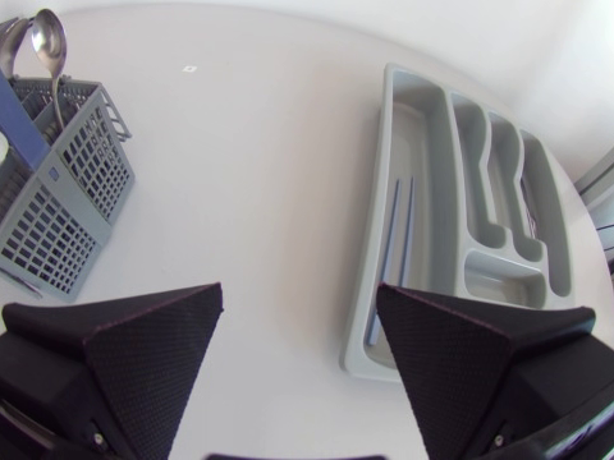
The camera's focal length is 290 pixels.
**Straight-line distance, point (x=316, y=446) to point (x=224, y=339)? Answer in cm. Round it. Format: JSON**
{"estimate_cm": 11}

**Find the distance between point (x=241, y=427) and point (x=271, y=230). Answer in cm. Round it. Format: JSON**
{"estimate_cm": 17}

**Point (x=316, y=446) is how far from the camera? Answer in cm. Round it. Format: JSON**
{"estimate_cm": 18}

**Of the two, point (x=427, y=280) and point (x=430, y=339), which one is farther back? Format: JSON**
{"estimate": "point (x=427, y=280)"}

**i need the depth for point (x=224, y=339)
Answer in cm. Round it. Format: JSON**
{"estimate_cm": 21}

**Estimate the camera's range to point (x=242, y=219). Answer in cm. Round it. Format: JSON**
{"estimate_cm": 26}

